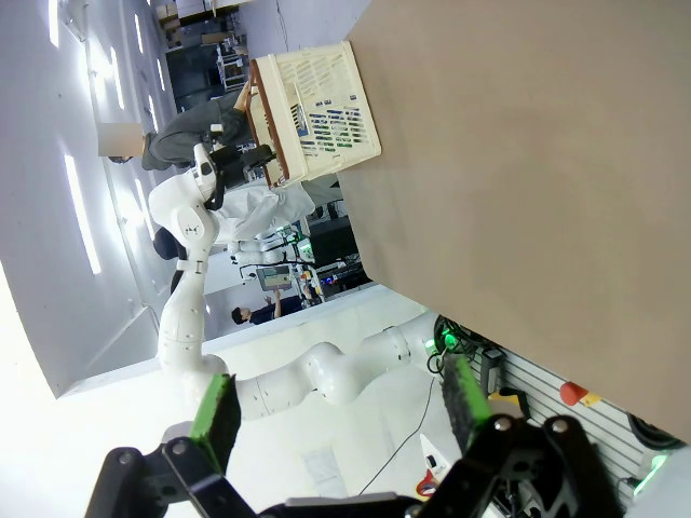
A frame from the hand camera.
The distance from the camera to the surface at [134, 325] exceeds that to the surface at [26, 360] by 5.8 feet.
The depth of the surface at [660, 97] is 0.7 feet.
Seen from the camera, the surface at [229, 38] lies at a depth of 19.0 feet.
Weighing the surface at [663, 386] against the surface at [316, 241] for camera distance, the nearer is the surface at [663, 386].
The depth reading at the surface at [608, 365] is 1.1 feet.
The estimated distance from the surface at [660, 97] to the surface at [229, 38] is 23.6 feet.
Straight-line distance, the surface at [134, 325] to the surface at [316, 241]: 6.5 feet.
